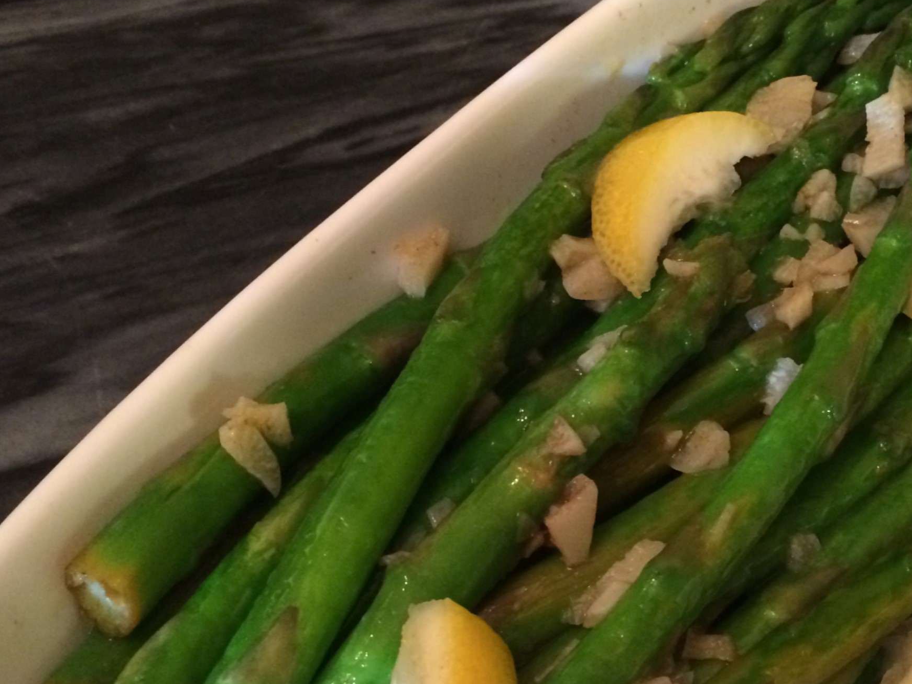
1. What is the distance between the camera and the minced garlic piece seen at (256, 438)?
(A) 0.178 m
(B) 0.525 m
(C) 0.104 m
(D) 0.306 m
(A)
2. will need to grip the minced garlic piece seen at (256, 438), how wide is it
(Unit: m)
0.008 m
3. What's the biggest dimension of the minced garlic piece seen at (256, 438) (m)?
0.012 m
